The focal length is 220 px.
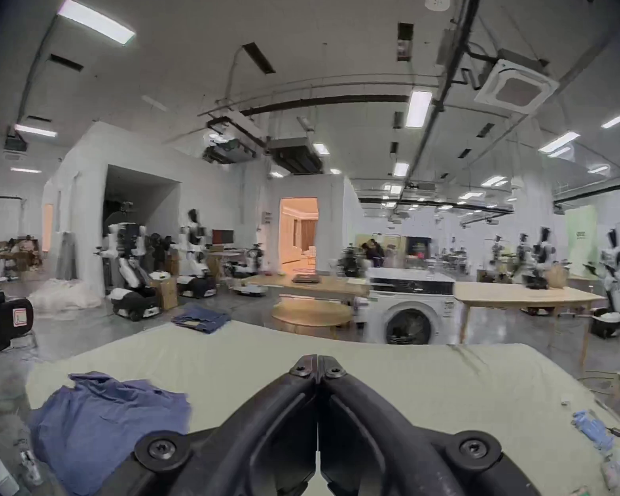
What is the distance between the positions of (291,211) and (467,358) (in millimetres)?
6812

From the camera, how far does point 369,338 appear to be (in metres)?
1.426

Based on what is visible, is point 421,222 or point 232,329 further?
point 421,222

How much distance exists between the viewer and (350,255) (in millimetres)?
2899

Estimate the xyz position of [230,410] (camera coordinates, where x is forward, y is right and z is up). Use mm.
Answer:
(498, -228, -452)

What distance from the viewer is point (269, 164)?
666.0 centimetres

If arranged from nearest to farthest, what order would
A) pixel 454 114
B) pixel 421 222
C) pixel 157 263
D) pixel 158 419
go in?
1. pixel 158 419
2. pixel 157 263
3. pixel 454 114
4. pixel 421 222

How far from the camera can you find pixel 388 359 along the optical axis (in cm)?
83.7

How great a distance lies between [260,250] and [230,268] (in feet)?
2.355

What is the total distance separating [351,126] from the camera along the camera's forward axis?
7078mm

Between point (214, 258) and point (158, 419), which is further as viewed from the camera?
point (214, 258)

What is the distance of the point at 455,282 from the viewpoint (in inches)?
50.23

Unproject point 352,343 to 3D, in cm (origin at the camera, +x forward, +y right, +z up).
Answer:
(102.4, 20.9, -47.0)

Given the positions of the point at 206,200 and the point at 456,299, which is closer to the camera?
the point at 456,299

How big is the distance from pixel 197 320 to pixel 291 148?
505.9cm

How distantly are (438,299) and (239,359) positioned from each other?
1.225 meters

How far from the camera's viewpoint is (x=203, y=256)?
3.848 metres

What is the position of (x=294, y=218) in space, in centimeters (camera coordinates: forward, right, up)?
(730.7, -50.5, 95.2)

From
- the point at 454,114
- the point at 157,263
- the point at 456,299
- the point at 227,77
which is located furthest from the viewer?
the point at 454,114

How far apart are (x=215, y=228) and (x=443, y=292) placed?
5.585m

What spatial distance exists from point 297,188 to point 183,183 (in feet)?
11.021

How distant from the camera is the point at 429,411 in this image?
1.575ft

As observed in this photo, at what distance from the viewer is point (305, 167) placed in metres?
6.195
